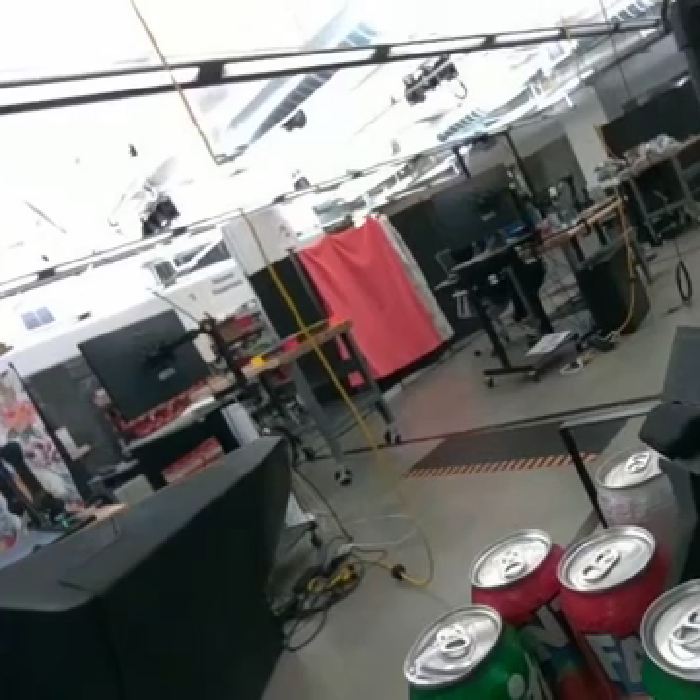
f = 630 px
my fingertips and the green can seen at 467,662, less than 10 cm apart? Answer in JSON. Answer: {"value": false}
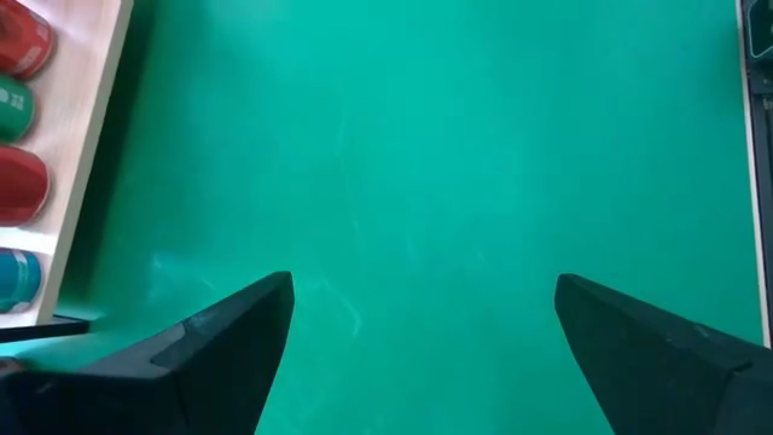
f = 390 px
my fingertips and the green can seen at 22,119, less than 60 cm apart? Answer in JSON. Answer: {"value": true}
